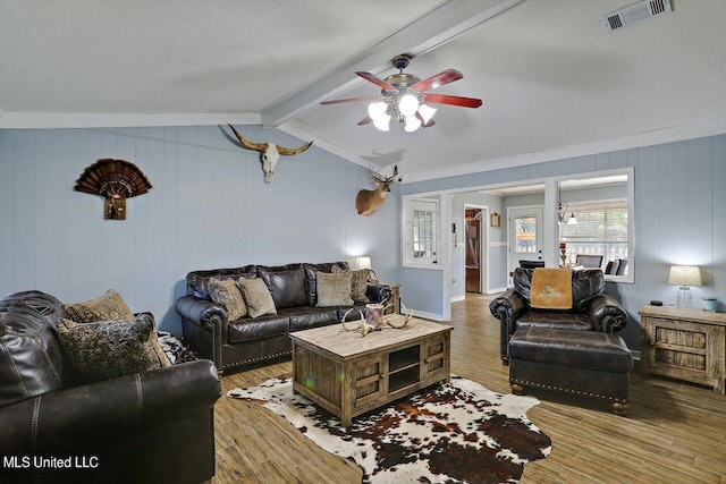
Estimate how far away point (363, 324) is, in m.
3.103
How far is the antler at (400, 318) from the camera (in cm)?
335.9
